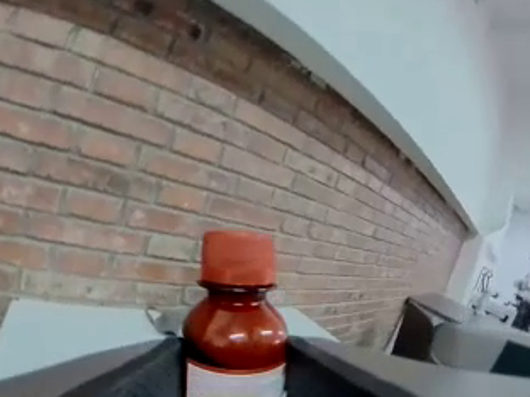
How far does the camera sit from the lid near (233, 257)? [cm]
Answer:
That's 10.6 cm.
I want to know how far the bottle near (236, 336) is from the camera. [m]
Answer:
The camera is 0.100 m from the bottle near (236, 336).
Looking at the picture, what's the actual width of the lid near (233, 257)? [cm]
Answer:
3.1 cm wide.
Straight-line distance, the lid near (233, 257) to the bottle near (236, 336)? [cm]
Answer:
It's about 3.3 cm.
